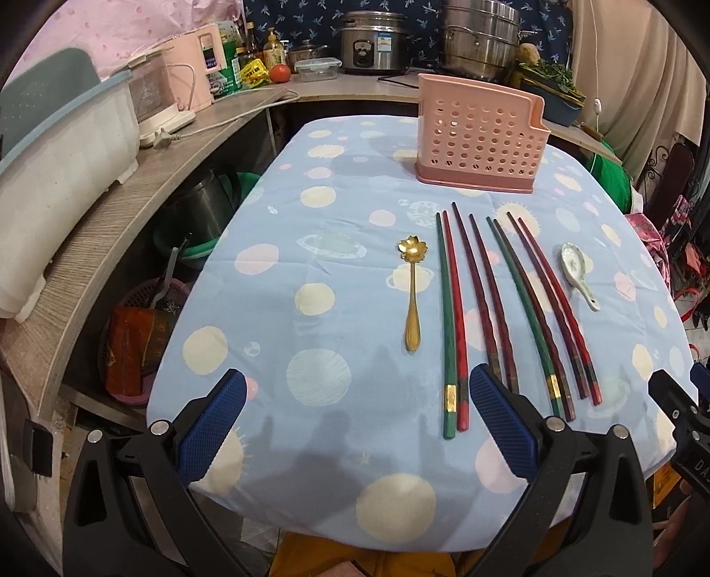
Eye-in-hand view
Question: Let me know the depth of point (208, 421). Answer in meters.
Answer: Point (208, 421) sits about 0.075 meters away.

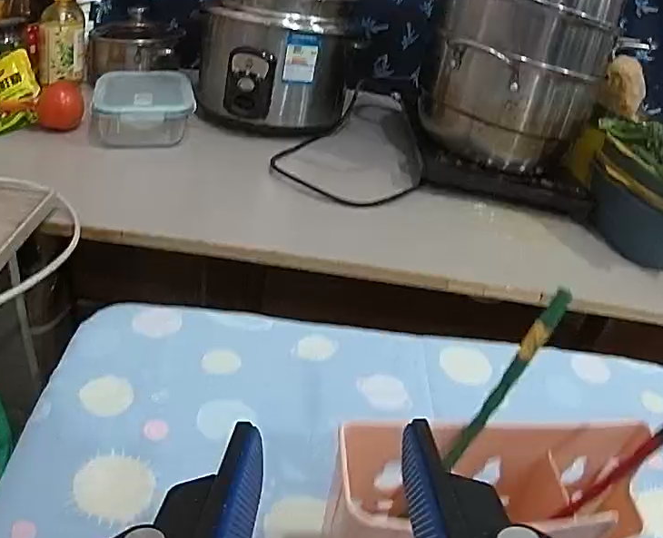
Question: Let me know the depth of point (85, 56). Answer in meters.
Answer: Point (85, 56) sits about 0.890 meters away.

